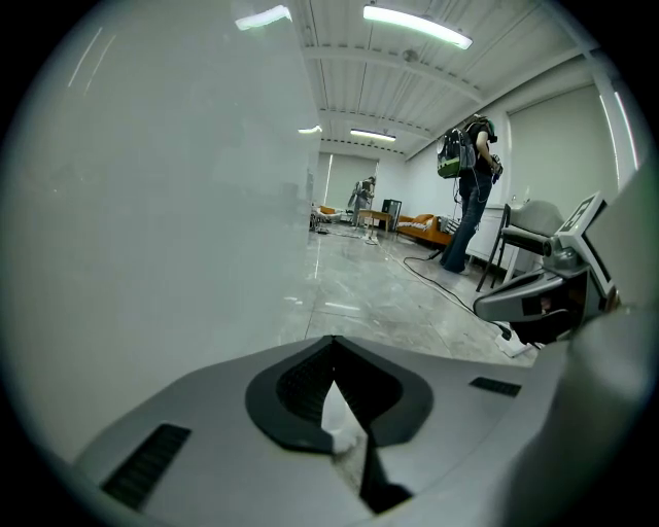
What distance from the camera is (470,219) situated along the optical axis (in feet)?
3.478

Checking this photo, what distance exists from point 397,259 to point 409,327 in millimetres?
903

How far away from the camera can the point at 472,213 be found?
3.437 feet

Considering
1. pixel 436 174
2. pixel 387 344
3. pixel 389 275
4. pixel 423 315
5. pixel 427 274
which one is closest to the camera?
pixel 387 344

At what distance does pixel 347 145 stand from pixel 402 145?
1821mm

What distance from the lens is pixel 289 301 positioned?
0.413 metres

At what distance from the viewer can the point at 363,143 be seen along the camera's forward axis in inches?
173.26

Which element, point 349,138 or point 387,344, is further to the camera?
point 349,138

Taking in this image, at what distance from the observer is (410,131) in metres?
2.863

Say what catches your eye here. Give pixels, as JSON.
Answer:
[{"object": "person", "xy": [472, 195]}, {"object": "tub wall", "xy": [154, 206]}]

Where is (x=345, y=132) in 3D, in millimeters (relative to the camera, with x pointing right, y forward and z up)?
(445, 3826, 3873)

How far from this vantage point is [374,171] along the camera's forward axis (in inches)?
190.03

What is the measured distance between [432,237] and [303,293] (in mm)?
2461

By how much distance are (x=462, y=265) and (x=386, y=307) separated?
3.823 ft

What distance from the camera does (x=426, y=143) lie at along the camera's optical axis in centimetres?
310.9

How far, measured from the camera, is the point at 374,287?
67.3 centimetres

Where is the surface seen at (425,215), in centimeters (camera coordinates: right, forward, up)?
(205.9, 298.5, 100.6)

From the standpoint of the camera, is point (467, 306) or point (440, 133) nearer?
point (467, 306)
